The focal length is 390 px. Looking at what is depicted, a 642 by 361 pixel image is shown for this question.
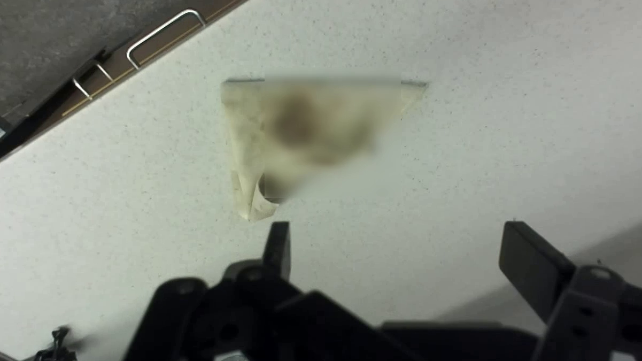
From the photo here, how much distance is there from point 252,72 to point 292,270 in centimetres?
29.2

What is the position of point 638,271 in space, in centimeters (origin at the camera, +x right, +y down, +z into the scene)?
(50.8, 14.6, 63.2)

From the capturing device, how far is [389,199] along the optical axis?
1.692ft

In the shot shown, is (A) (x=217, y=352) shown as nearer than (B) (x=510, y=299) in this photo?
Yes

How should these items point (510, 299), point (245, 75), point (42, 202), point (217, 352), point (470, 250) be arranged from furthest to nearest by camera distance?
point (510, 299) > point (470, 250) > point (42, 202) > point (245, 75) > point (217, 352)

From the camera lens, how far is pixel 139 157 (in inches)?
17.21

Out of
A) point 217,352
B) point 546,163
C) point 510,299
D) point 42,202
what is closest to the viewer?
point 217,352

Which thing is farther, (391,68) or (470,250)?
(470,250)

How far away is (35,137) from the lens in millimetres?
414

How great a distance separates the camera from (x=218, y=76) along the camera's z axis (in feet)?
1.31

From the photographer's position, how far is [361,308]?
24.97 inches

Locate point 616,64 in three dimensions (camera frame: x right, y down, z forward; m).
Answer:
(0.337, -0.132, 0.453)

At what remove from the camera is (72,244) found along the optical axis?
490 millimetres

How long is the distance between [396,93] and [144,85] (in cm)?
25.7

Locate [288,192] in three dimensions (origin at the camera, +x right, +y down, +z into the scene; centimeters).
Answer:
(-4.0, 1.5, 48.4)

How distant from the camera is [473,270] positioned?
0.62 metres

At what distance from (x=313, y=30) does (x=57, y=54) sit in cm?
116.7

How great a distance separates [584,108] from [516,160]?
0.315 feet

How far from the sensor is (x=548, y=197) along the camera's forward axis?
552 mm

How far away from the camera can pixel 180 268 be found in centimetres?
53.5

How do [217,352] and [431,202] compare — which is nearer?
[217,352]

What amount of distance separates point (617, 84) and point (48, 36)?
1391mm

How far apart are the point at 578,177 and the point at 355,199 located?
0.31m
